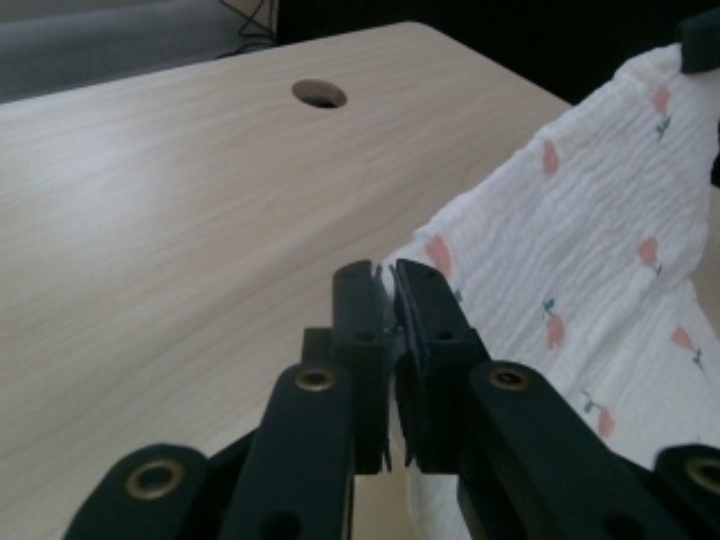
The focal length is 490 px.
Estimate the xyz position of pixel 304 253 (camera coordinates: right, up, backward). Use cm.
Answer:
(-3.3, 1.0, -29.2)

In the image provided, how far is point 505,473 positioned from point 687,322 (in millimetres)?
301

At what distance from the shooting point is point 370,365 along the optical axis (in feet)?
0.258

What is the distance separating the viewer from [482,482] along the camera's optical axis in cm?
7.3

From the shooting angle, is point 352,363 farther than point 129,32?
No

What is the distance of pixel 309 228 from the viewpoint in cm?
30.7

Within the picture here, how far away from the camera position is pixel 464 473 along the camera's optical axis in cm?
7.9

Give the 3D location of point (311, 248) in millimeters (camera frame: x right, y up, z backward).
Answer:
(-30, 13, -295)

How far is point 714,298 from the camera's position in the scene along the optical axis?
35.3 cm

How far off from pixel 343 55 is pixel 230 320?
0.345m

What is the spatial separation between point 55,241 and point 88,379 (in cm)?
8.9

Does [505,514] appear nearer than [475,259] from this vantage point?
Yes

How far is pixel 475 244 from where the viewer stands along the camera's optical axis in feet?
0.580

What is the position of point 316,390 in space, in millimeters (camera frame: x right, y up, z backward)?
(-6, -17, -70)

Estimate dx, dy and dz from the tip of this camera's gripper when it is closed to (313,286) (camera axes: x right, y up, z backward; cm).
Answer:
(-3.1, -0.2, -16.2)

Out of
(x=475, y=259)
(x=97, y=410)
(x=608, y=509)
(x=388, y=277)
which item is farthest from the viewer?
(x=97, y=410)

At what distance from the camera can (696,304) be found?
31.3cm

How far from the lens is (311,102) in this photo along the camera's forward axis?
418mm

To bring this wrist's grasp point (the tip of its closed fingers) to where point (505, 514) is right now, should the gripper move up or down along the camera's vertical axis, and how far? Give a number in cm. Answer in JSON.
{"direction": "down", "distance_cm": 2.6}

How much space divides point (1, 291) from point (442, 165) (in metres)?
0.304

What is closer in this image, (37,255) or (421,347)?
(421,347)

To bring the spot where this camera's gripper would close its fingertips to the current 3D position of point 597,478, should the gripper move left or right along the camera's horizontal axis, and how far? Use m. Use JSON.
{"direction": "right", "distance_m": 0.021}

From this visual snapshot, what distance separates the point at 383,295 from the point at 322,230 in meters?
0.212

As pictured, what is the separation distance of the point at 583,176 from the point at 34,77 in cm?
161.7

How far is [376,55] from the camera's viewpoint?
0.506 meters

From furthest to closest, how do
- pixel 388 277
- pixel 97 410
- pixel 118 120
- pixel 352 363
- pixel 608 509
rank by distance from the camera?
1. pixel 118 120
2. pixel 97 410
3. pixel 388 277
4. pixel 352 363
5. pixel 608 509

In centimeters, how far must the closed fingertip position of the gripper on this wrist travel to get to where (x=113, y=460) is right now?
14.6
